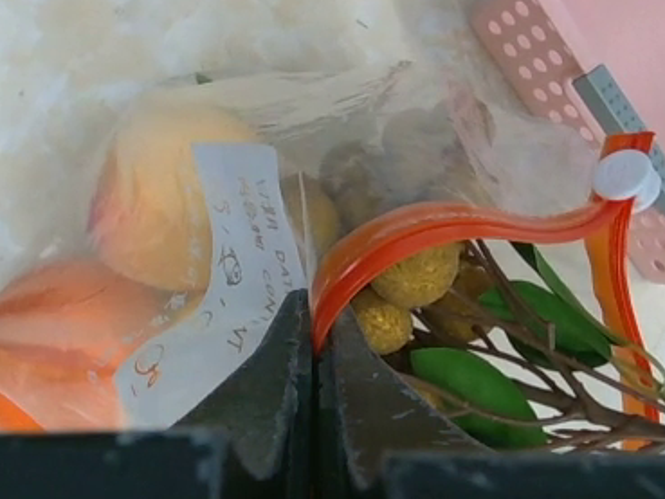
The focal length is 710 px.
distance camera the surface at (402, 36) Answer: roughly 38.7 centimeters
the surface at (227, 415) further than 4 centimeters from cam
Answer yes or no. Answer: yes
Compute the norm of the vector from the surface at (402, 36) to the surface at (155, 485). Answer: roughly 38.0 centimeters
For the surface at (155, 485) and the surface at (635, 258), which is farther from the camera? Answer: the surface at (635, 258)
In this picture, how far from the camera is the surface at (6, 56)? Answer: roughly 33.3 centimeters
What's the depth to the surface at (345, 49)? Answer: roughly 37.8 centimeters
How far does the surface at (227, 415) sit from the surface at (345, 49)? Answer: roughly 32.0 centimeters
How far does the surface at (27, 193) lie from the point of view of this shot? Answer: roughly 33.4 centimeters
